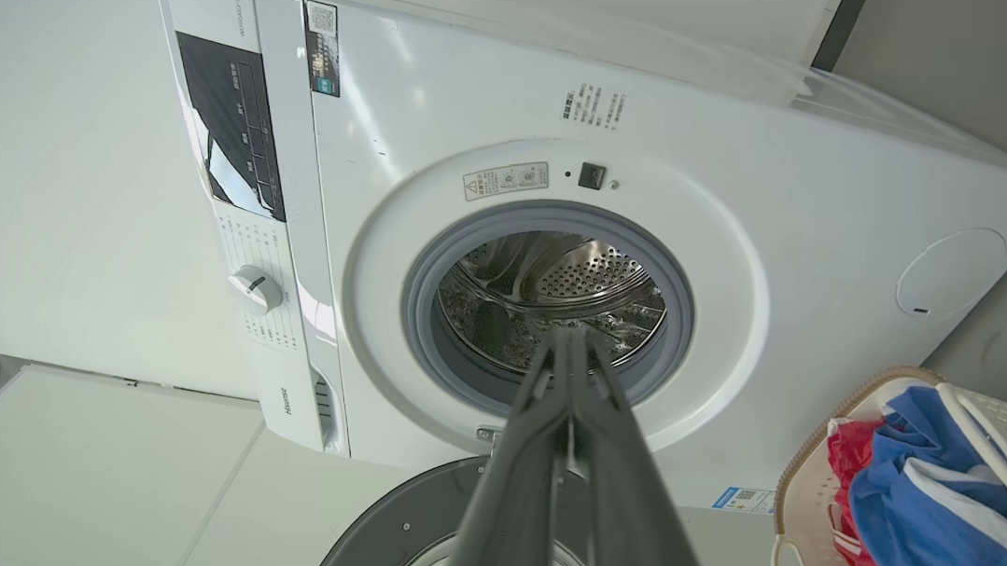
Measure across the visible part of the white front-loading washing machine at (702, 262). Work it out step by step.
Actual size ≈ 80.9 cm
Edges: (212, 200), (979, 297)
Apparent size = √((979 − 212)² + (297 − 200)²) = 773 px
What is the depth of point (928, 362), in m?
0.567
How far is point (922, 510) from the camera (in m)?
0.413
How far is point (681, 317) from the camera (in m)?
0.529
